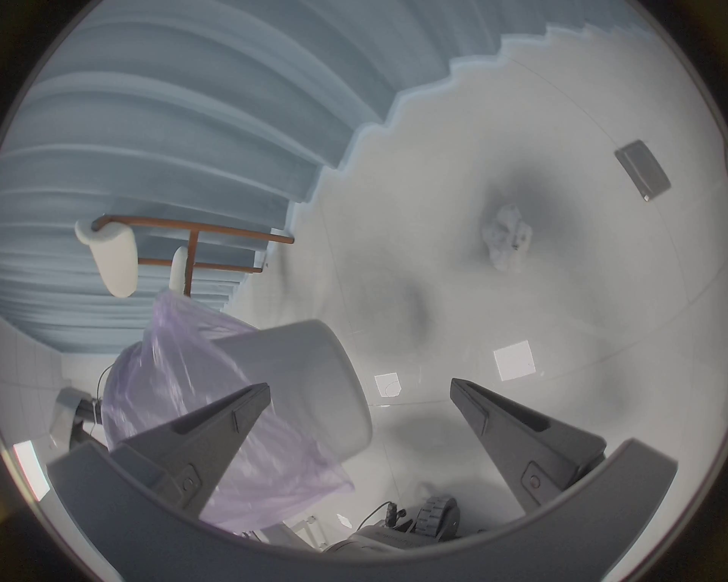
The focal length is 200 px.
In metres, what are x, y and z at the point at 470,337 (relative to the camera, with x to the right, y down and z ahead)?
(0.215, 0.092, 0.359)

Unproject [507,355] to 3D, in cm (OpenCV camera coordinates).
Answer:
(27.3, 12.1, 30.9)

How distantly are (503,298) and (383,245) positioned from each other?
1.004 ft

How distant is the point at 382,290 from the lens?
0.498 metres

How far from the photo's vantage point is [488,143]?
32.3cm

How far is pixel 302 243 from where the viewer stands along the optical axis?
2.442 ft

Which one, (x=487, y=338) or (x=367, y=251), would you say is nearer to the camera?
(x=487, y=338)

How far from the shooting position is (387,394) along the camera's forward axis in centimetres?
47.5

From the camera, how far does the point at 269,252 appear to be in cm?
94.4

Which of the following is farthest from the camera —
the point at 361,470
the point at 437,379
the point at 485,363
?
the point at 361,470

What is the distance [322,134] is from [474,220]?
0.499 metres

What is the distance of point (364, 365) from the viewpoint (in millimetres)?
527

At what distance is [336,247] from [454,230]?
0.362 metres

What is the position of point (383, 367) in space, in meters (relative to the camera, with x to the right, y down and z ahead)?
(0.053, 0.198, 0.487)

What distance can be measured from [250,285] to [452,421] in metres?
1.206

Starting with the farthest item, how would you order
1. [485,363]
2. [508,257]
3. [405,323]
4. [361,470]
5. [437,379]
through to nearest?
[361,470]
[405,323]
[437,379]
[485,363]
[508,257]

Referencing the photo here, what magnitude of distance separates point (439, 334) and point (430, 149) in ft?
1.474

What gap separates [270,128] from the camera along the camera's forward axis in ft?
1.264

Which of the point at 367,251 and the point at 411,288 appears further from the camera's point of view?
the point at 367,251

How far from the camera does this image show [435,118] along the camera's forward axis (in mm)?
398

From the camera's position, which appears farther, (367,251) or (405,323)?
(367,251)

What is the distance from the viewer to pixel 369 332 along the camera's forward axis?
520 millimetres

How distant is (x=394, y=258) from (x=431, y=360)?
257 mm
